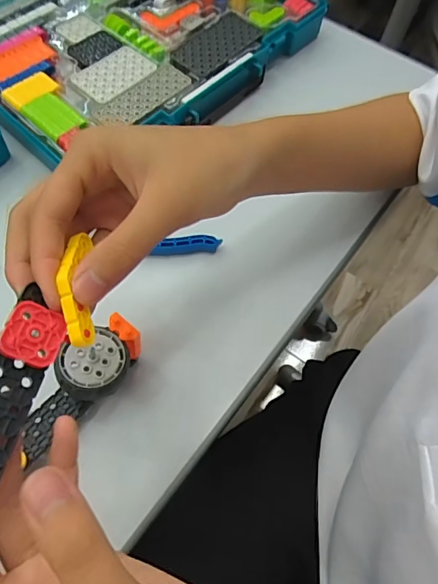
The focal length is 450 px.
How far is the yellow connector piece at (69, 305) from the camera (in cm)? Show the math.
Endpoints: (73, 236), (77, 347)
Actual size: about 5.3 cm
Size in pixels = sqrt((77 - 73)^2 + (347 - 236)^2) = 111 px
Depth = focal length * actual size / size in pixels = 450 * 5.3 / 111 = 21.5 cm
